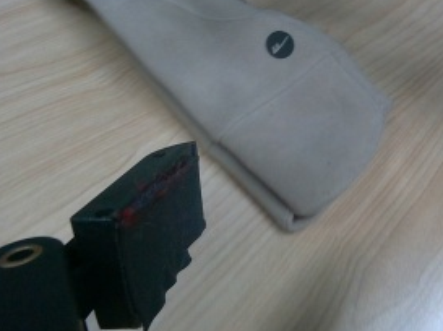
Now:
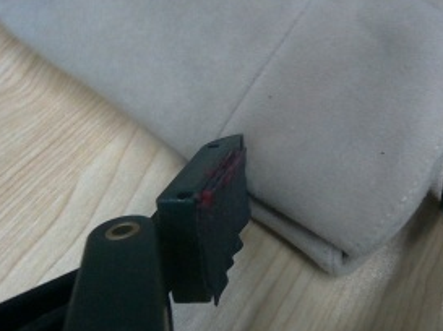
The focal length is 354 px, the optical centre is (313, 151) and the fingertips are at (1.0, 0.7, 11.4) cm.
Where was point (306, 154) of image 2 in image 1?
[285, 150]
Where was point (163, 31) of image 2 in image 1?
[219, 64]
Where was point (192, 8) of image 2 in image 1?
[240, 57]
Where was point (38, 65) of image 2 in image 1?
[124, 78]
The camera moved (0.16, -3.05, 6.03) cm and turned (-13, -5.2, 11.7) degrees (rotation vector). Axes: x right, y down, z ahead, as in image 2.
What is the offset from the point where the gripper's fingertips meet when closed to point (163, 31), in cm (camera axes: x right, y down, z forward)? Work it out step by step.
In image 1: (219, 64)
Lens distortion: small
With the camera's turn undone = (219, 64) rotated by (13, 5.2, -11.7) degrees = (222, -4)
Shift in x = 222 - 163 = 59 px
Pixels from centre = 222 - 313 = -91 px
Depth = (focal length × move right - pixels from centre × move ahead) / shift = (354 × 0.16 - (-91) × 6.03) / 59 = (56.64 - (-548.73)) / 59 = 605.37 / 59 = 10.3 cm
Right of the camera = (x - centre x) × depth / focal length = (163 - 313) × 10.3 / 354 = -4.4 cm
Down from the camera = (y - centre y) × depth / focal length = (31 - 151) × 10.3 / 354 = -3.5 cm
From the fingertips = (right, down, depth) - fingertips = (-4.4, -3.5, 10.3) - (1.0, 0.7, 11.4) = (-5.4, -4.2, -1.1) cm
If I closed now, would that point be between the fingertips? no
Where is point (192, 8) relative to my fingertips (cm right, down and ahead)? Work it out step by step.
In image 1: (240, 57)
Lens distortion: small
With the camera's turn undone = (240, 57) rotated by (13, 5.2, -11.7) degrees = (241, -18)
Shift in x = 241 - 192 = 49 px
Pixels from centre = 241 - 313 = -72 px
Depth = (focal length × move right - pixels from centre × move ahead) / shift = (354 × 0.16 - (-72) × 6.03) / 49 = (56.64 - (-434.16)) / 49 = 490.8 / 49 = 10.0 cm
Right of the camera = (x - centre x) × depth / focal length = (192 - 313) × 10.0 / 354 = -3.4 cm
Down from the camera = (y - centre y) × depth / focal length = (8 - 151) × 10.0 / 354 = -4.0 cm
From the fingertips = (right, down, depth) - fingertips = (-3.4, -4.0, 10.0) - (1.0, 0.7, 11.4) = (-4.4, -4.7, -1.4) cm
If I closed now, would that point be between the fingertips? no
